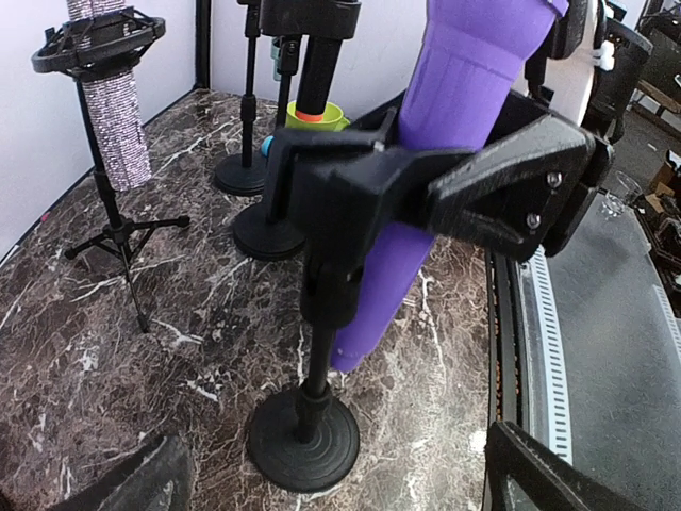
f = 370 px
If I'm looking through this camera, how far away is the point at <216, 396>?
Estimated at 349mm.
the depth at the point at <472, 104>?
It's 100mm away.
I'd like to know which is nearer the camera: the point at <558, 201> or the point at <451, 435>.
The point at <558, 201> is in front.
Could you tell me how far apart the point at <558, 201> and the point at <216, 396> really are?
roughly 348mm
Need depth of the point at <337, 32> from the camera.
301mm, roughly.
How much distance separates the camera from the point at <565, 250>?
Approximately 599mm.
How much distance separates the camera from the point at <183, 371>?
Approximately 360mm.
